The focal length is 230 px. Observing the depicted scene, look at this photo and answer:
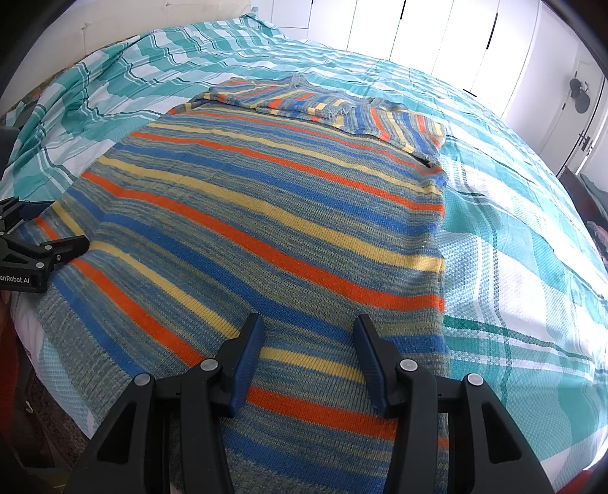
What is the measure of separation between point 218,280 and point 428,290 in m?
0.112

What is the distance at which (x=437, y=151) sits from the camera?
0.757ft

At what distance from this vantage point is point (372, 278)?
0.403 ft

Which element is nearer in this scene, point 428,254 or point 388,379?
point 388,379

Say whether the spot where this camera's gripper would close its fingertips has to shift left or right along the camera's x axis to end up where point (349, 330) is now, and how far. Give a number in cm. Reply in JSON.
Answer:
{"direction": "right", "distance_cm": 2.0}

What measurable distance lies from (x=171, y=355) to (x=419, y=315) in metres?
0.122

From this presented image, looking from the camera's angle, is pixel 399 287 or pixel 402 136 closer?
pixel 399 287

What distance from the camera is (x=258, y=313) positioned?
104 millimetres

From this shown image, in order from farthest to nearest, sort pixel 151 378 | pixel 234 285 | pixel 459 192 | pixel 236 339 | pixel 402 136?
pixel 402 136, pixel 459 192, pixel 234 285, pixel 236 339, pixel 151 378

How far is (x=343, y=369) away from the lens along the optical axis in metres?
0.093

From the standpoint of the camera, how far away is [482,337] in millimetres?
101

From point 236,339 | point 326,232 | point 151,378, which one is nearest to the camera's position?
point 151,378

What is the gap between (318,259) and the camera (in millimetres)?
128

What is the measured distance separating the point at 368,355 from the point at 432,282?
0.062 m

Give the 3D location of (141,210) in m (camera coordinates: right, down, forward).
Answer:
(-0.119, -0.037, 0.136)

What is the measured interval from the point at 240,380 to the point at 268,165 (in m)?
0.153

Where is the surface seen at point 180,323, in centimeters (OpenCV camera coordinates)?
(-5.9, 2.9, 9.6)

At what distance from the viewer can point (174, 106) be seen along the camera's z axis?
0.277m

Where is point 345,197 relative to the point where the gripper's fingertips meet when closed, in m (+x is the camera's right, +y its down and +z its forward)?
(0.026, -0.081, 0.026)

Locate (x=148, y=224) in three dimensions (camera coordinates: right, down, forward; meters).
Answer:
(-0.105, -0.025, 0.129)

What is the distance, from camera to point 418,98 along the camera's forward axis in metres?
0.414

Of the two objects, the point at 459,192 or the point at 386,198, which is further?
the point at 459,192

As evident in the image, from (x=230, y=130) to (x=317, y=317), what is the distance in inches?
8.13

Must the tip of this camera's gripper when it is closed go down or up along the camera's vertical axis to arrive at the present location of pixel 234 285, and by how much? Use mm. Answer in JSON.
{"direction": "up", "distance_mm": 24}

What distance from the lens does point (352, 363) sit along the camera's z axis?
0.095 metres

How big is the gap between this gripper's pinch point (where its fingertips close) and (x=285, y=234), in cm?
5.4

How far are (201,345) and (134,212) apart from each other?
114mm
